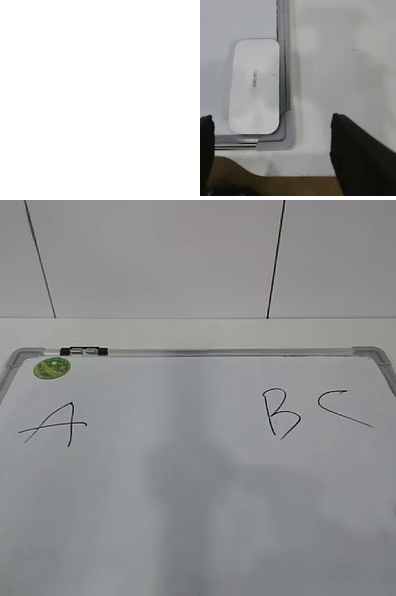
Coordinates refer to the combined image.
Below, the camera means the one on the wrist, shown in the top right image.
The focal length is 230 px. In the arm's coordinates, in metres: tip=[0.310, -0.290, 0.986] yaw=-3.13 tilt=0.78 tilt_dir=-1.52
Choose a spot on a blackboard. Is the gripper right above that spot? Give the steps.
Blackboard: pixel (284, 33)
Spot straight below the gripper: (274, 152)
Error right in the picture ≈ 0.018 m
Error up in the picture ≈ 0.175 m
Picture right, in the arm's axes = (cos(yaw), sin(yaw)) = (cos(-3.13), sin(-3.13)) = (-1.000, -0.012)
Picture up, in the arm's axes = (-sin(yaw), cos(yaw)) = (0.012, -1.000)
Move = error right · picture right + error up · picture up = 0.018 · (-1.000, -0.012) + 0.175 · (0.012, -1.000) = (-0.016, -0.175) m
Target = tip + move = (0.310, -0.290) + (-0.016, -0.175) = (0.294, -0.465) m
Distance to move = √((-0.016)² + (-0.175)²) = 0.176 m
Lined up (within 0.02 m)? 0.176 ≥ 0.02, so no
